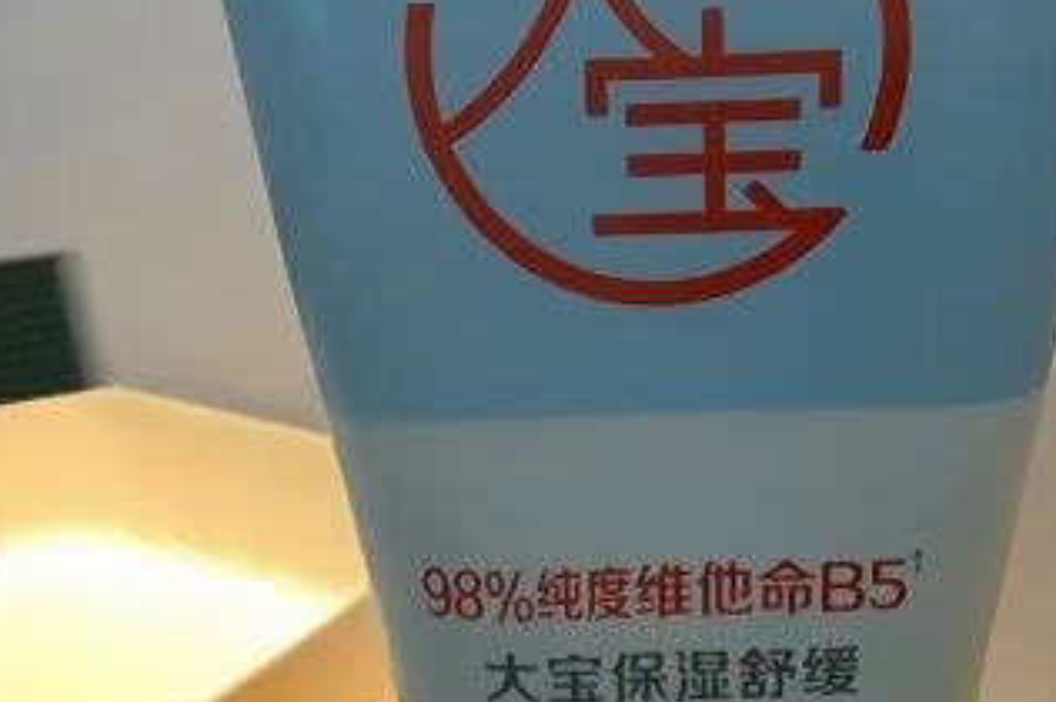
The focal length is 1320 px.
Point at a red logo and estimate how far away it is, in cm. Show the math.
Pixel: (723, 85)
Edges: (406, 46), (910, 46)
Apparent size = 910 - 406 = 504 px
True size ≈ 2.9 cm
Distance from the camera = focal length * true size / apparent size = 1320 * 2.9 / 504 = 7.6 cm
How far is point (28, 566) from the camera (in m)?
0.59
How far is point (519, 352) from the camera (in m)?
0.09
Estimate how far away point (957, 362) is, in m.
0.09
